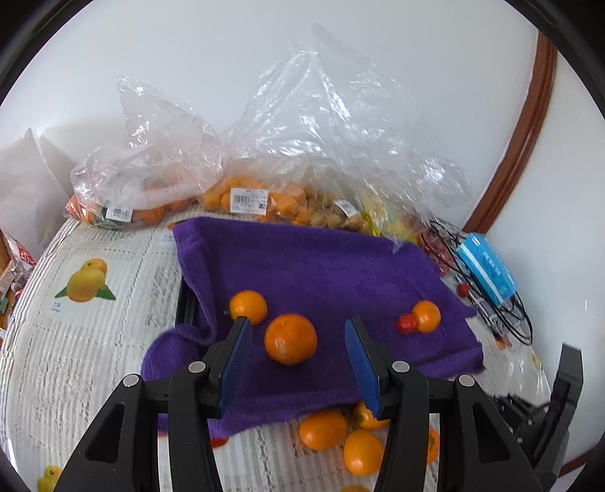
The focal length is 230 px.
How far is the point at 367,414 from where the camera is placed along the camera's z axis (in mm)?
146

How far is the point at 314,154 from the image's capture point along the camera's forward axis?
172mm

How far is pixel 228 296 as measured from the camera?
224 mm

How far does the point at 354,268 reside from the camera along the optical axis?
315 mm

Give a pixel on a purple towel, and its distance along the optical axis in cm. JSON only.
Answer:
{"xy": [321, 273], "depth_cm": 28.9}

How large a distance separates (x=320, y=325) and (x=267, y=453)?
13.6 cm

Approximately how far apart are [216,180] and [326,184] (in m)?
0.179

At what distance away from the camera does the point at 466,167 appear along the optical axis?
455 mm

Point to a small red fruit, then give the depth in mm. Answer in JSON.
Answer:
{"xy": [405, 324], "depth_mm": 237}

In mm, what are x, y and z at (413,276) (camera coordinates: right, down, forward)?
(177, 22, 327)

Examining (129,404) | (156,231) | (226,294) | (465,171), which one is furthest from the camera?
(465,171)

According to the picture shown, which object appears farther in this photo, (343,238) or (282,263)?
(343,238)

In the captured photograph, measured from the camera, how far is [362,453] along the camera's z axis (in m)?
0.121

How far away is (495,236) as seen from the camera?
50.8 cm

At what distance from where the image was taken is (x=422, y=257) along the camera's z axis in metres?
0.328

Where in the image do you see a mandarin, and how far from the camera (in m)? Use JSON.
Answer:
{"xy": [426, 316], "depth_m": 0.240}

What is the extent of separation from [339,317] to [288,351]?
9.2 cm

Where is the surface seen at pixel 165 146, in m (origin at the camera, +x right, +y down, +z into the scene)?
(-0.136, -0.119, 0.187)

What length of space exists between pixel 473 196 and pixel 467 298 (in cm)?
38.2
